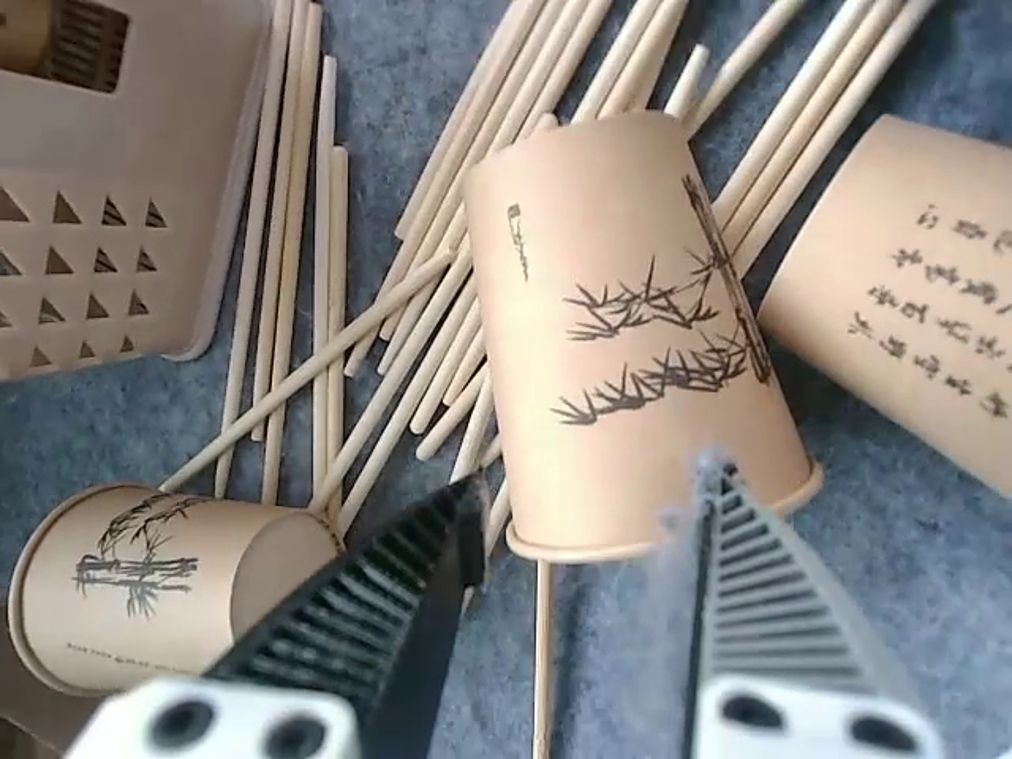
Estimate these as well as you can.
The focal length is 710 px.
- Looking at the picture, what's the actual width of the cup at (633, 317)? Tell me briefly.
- Somewhere near 2.3 inches.
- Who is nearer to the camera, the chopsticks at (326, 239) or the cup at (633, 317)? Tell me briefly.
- the cup
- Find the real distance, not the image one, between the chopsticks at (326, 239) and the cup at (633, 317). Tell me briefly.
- Around 5.3 inches, point to point.
